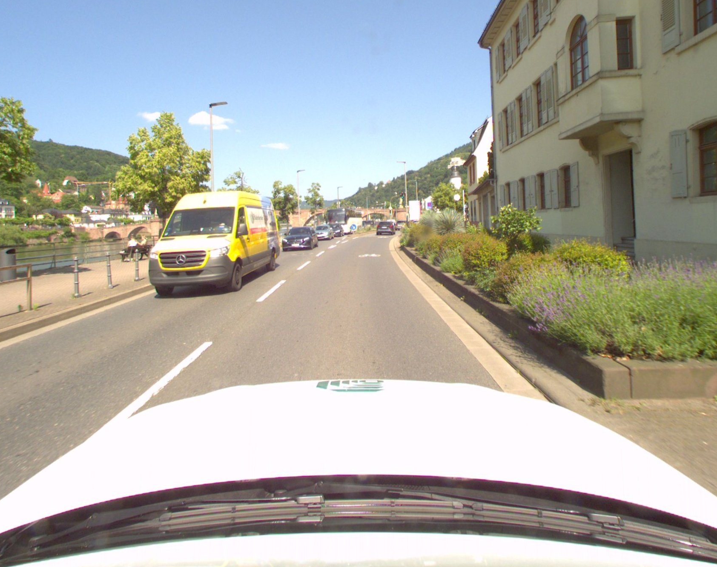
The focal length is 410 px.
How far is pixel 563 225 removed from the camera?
1511 centimetres

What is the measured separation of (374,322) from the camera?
21.1 feet

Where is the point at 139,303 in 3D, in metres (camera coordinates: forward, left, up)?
(9.20, 4.90, -0.43)

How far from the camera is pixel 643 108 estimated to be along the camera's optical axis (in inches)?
393

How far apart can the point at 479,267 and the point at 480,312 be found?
184 cm

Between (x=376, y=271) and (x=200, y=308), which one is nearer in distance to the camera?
(x=200, y=308)

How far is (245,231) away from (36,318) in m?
4.64

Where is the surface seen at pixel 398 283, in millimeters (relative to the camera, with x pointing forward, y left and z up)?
(9982, -935, 26)

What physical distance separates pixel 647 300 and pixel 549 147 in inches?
544

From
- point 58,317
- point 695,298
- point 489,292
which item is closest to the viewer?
point 695,298

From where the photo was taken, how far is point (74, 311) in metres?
7.93

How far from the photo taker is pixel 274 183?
45.4m

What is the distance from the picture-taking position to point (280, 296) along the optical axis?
899cm

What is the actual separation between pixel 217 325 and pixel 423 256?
8.25m

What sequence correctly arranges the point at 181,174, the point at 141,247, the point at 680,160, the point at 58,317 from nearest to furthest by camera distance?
the point at 58,317
the point at 680,160
the point at 141,247
the point at 181,174

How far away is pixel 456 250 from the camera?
10261 mm

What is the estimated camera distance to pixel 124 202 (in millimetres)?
22435

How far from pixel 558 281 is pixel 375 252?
1662 cm

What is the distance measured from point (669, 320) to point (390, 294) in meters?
5.40

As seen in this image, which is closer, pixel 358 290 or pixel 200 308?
pixel 200 308

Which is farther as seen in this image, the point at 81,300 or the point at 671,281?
the point at 81,300

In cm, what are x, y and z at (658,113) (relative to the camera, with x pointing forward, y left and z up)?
(953, -708, 397)

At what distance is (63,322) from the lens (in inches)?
299
